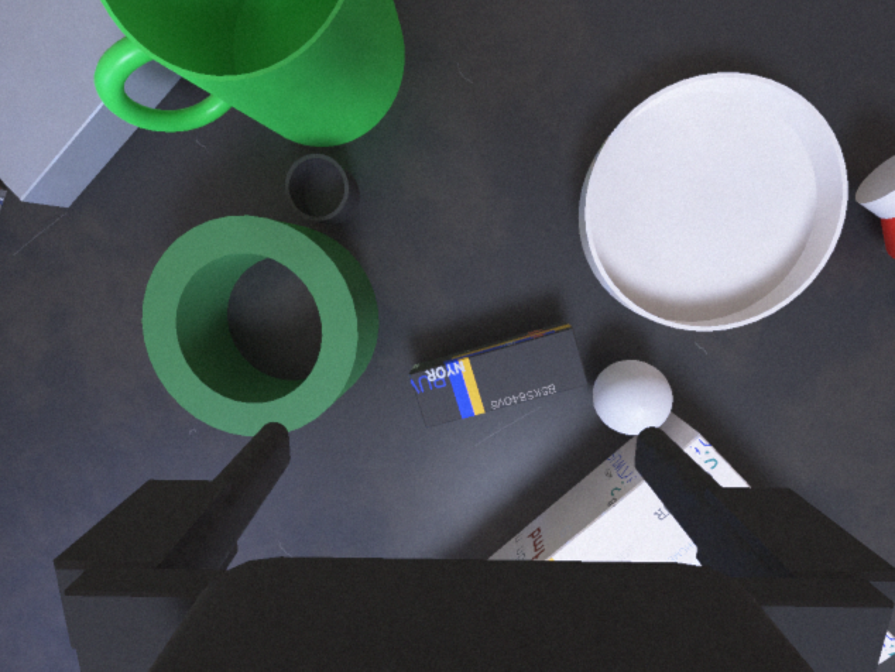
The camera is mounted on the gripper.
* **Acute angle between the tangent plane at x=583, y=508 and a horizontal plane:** 90°
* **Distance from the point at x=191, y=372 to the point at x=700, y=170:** 0.286 metres
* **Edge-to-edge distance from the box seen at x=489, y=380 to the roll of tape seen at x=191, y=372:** 0.026 metres
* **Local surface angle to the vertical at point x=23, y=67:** 90°
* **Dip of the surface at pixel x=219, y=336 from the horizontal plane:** 90°
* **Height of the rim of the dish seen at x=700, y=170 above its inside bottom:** 0.017 metres
